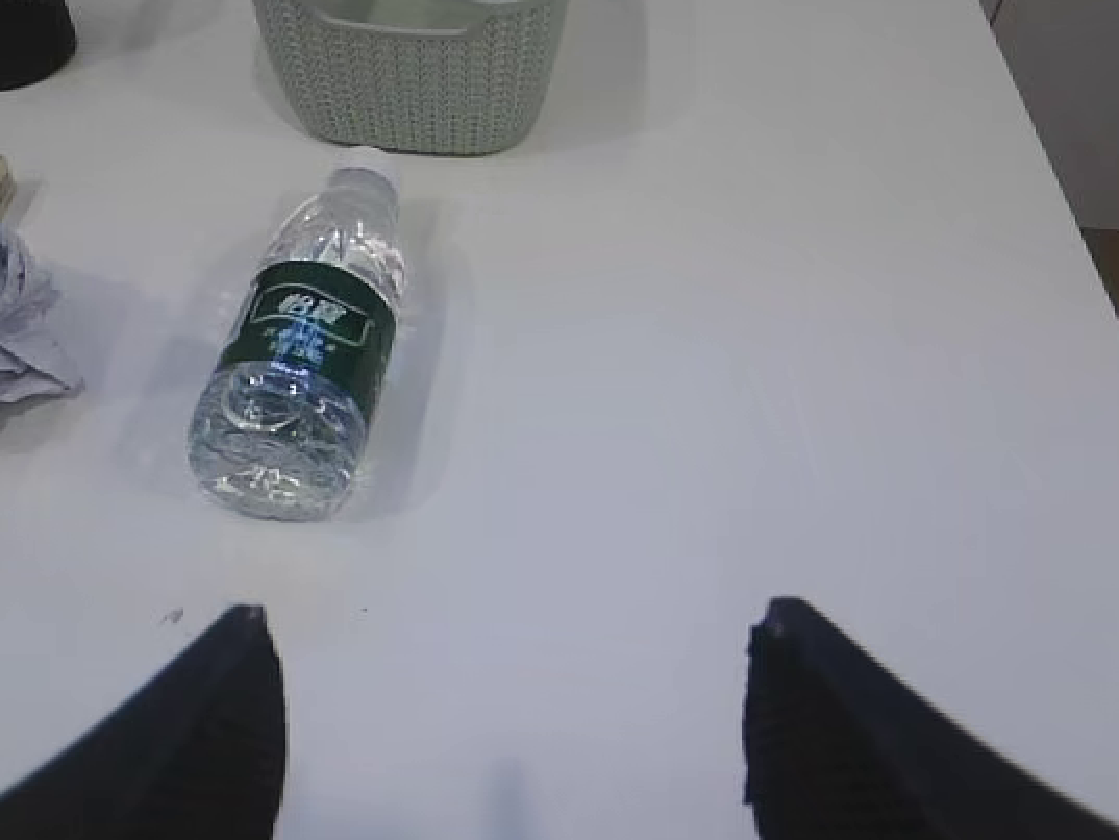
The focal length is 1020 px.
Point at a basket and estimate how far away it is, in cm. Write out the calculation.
Position in the image: (421, 55)
Endpoints: (269, 56), (555, 56)
Size in the image = 555 - 269 = 286 px
Physical size ≈ 13.6 cm
Depth = focal length · physical size / size in the image = 1020 · 13.6 / 286 = 48.5 cm
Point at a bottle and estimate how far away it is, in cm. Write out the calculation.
Position in the image: (282, 415)
Endpoints: (242, 310), (387, 356)
Size in the image = √((387 - 242)² + (356 - 310)²) = 152 px
Physical size ≈ 5.6 cm
Depth = focal length · physical size / size in the image = 1020 · 5.6 / 152 = 37.6 cm
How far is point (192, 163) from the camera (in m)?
0.517
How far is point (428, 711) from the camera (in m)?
0.343
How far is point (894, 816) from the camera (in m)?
0.080
